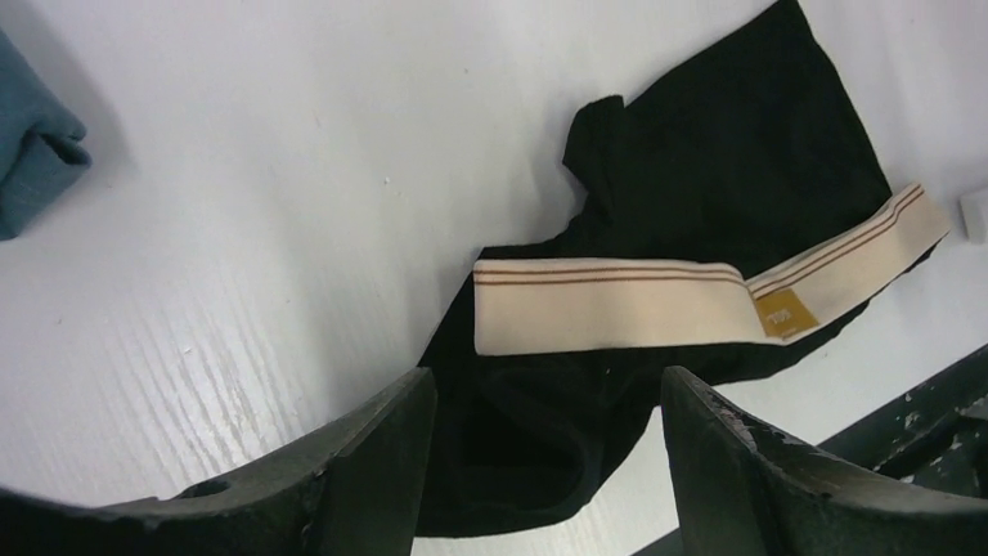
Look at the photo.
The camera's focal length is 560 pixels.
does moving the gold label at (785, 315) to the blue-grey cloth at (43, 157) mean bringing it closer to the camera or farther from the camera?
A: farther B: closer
B
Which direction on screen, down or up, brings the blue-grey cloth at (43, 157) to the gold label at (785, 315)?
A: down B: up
A
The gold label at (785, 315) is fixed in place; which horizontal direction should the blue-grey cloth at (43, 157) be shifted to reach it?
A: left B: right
B
